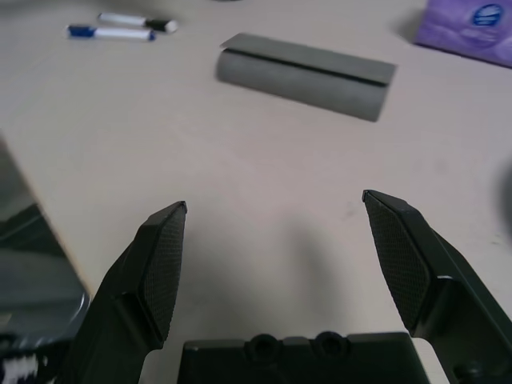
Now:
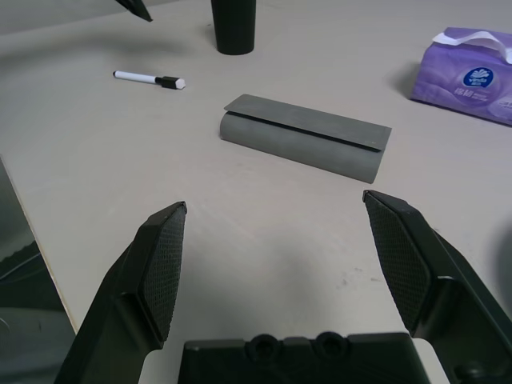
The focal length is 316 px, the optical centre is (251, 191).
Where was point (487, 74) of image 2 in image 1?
[497, 11]
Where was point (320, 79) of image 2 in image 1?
[319, 24]
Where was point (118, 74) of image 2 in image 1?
[102, 17]
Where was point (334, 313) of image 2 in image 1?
[342, 240]
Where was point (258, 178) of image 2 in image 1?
[258, 116]
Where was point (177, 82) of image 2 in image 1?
[167, 25]
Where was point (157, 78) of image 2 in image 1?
[146, 22]
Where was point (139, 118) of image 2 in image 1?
[129, 60]
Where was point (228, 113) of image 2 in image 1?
[225, 51]
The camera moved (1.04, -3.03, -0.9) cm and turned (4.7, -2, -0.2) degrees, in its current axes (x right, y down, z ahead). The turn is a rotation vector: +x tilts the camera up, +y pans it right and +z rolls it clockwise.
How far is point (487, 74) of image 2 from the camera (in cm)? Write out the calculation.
In image 1: (497, 11)
Lens distortion: small
With the camera's turn undone = (497, 11) rotated by (-4.7, 2, 0.2) degrees = (505, 40)
Shift in y = 40 − 74 = -34 px
Pixels from centre = 40 − 191 = -151 px
Depth = (focal length × move down − pixels from centre × move ahead) ÷ shift = (316 × (-3.03) − (-151) × (-0.9)) ÷ (-34) = (-957.48 − 135.9) ÷ (-34) = -1093.38 ÷ (-34) = 32.2 cm
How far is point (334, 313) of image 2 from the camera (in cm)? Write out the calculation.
In image 1: (342, 240)
Lens distortion: small
With the camera's turn undone = (342, 240) rotated by (-4.7, 2, 0.2) degrees = (355, 268)
Shift in y = 268 − 313 = -45 px
Pixels from centre = 268 − 191 = 77 px
Depth = (focal length × move down − pixels from centre × move ahead) ÷ shift = (316 × (-3.03) − 77 × (-0.9)) ÷ (-45) = (-957.48 − (-69.3)) ÷ (-45) = -888.18 ÷ (-45) = 19.7 cm
